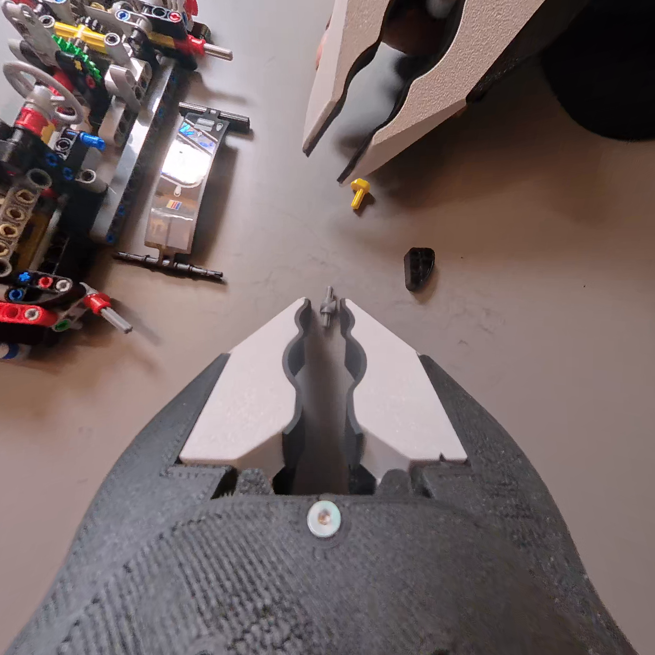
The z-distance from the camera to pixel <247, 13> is 7.3 inches.
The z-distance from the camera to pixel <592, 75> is 7.3 inches.
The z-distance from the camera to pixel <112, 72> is 5.4 inches.
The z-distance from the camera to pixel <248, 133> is 6.7 inches.
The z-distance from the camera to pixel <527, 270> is 6.8 inches.
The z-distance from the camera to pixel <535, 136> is 7.5 inches.
